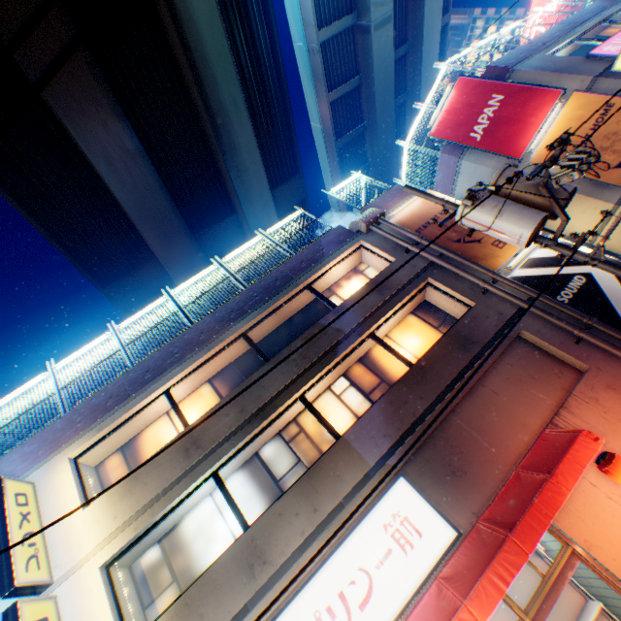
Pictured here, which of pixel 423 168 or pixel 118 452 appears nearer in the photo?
pixel 118 452

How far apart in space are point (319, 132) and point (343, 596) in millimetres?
28178

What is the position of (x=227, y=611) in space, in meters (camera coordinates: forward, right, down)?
(5.89, -1.57, 5.71)

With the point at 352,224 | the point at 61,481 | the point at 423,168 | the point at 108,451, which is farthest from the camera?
the point at 423,168

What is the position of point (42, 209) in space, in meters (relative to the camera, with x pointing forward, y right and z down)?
(16.70, -14.43, -5.45)

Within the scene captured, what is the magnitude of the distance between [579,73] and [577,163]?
33.6ft

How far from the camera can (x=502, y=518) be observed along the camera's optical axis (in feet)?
18.7

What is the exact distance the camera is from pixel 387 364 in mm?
9625

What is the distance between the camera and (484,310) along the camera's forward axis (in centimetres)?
907

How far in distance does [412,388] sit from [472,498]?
255 centimetres

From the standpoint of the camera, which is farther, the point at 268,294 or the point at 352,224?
the point at 352,224

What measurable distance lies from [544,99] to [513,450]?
13.2m

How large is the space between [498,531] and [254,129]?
24181 mm

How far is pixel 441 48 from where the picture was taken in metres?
27.6

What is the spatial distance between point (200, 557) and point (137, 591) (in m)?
1.51

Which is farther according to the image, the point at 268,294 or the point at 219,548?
the point at 268,294

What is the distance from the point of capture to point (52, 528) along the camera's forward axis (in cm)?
725

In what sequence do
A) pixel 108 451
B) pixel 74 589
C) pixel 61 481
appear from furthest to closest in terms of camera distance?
pixel 108 451
pixel 61 481
pixel 74 589

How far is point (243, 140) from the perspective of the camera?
19922 mm

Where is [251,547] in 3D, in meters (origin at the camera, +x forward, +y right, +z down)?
(6.44, -1.22, 4.92)

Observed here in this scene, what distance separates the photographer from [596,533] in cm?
577

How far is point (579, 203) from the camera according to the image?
1162 centimetres

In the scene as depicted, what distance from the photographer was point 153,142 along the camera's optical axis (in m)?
18.1
